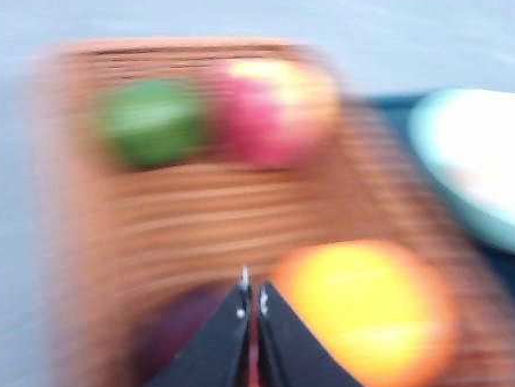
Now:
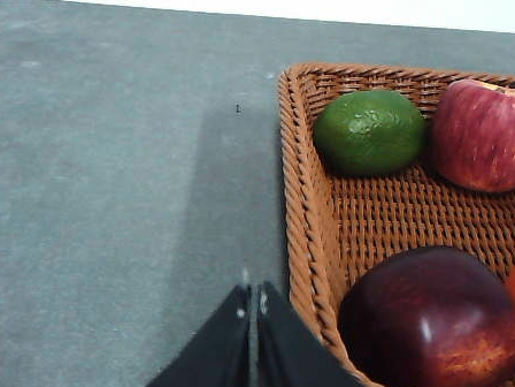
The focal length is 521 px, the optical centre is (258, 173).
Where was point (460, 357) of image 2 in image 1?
out of view
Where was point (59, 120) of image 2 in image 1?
out of view
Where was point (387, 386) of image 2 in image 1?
out of view
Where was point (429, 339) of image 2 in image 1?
out of view
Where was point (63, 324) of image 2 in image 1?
out of view
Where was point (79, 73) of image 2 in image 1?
out of view
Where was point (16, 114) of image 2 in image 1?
out of view
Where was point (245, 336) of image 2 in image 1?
on the gripper
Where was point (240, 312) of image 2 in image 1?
on the gripper
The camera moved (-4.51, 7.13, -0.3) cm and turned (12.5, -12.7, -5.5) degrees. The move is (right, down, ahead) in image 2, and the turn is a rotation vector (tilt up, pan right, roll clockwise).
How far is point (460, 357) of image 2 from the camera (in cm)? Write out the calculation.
Match in image 1: out of view, so can't triangulate
Depth ~ 18.4 cm
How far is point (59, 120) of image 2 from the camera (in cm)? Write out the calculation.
Match in image 1: out of view, so can't triangulate
Depth ~ 42.7 cm
